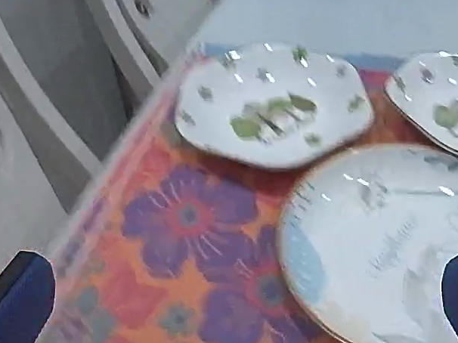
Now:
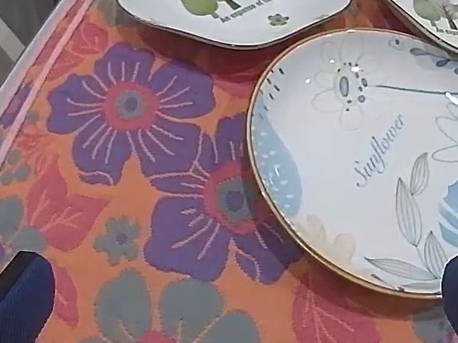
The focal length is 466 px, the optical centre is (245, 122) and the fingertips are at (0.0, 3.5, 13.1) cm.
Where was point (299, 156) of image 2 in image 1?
[324, 254]
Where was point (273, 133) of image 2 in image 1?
[303, 237]
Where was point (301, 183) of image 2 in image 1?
[325, 275]
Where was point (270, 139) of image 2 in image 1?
[301, 241]
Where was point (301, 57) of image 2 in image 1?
[329, 172]
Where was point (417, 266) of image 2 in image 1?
[420, 340]
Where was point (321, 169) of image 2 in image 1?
[342, 264]
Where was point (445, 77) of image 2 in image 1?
[455, 179]
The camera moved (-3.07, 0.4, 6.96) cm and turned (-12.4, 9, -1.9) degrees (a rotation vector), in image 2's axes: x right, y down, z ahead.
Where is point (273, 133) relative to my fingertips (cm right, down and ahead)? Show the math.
Match in image 1: (303, 237)
Lens distortion: small
With the camera's turn undone = (303, 237) rotated by (12.4, -9, 1.9) degrees = (227, 134)
Shift in x = 227 − 273 = -46 px
Pixels from centre = 227 − 245 = -18 px
Depth = (focal length × move right − pixels from centre × move ahead) / shift = (466 × (-3.07) − (-18) × 6.96) / (-46) = (-1430.62 − (-125.28)) / (-46) = -1305.34 / (-46) = 28.4 cm
Right of the camera = (x − centre x) × depth / focal length = (273 − 245) × 28.4 / 466 = 1.7 cm
Down from the camera = (y − centre y) × depth / focal length = (133 − 122) × 28.4 / 466 = 0.7 cm
From the fingertips = (right, down, depth) − fingertips = (1.7, 0.7, 28.4) − (0.0, 3.5, 13.1) = (1.7, -2.8, 15.3) cm
Is that point where the fingertips would close? no
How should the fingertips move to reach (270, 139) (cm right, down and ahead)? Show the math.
Match in image 1: (301, 241)
Lens distortion: small
With the camera's turn undone = (301, 241) rotated by (12.4, -9, 1.9) degrees = (224, 138)
Shift in x = 224 − 270 = -46 px
Pixels from centre = 224 − 245 = -21 px
Depth = (focal length × move right − pixels from centre × move ahead) / shift = (466 × (-3.07) − (-21) × 6.96) / (-46) = (-1430.62 − (-146.16)) / (-46) = -1284.46 / (-46) = 27.9 cm
Right of the camera = (x − centre x) × depth / focal length = (270 − 245) × 27.9 / 466 = 1.5 cm
Down from the camera = (y − centre y) × depth / focal length = (139 − 122) × 27.9 / 466 = 1.0 cm
From the fingertips = (right, down, depth) − fingertips = (1.5, 1.0, 27.9) − (0.0, 3.5, 13.1) = (1.5, -2.5, 14.8) cm
Is that point where the fingertips would close? no
